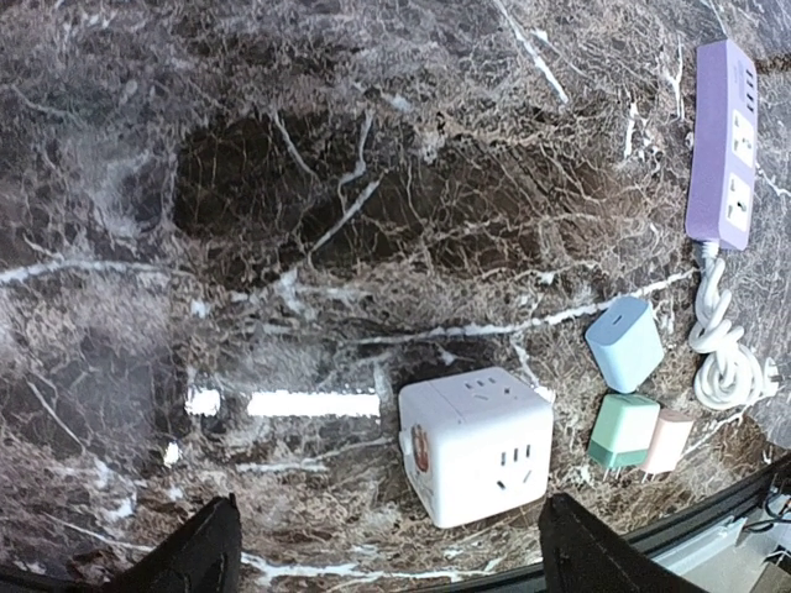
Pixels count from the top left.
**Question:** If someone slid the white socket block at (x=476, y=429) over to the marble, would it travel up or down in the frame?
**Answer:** up

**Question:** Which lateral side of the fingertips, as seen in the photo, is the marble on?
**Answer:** left

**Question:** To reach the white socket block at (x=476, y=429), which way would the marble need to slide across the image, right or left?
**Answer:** right

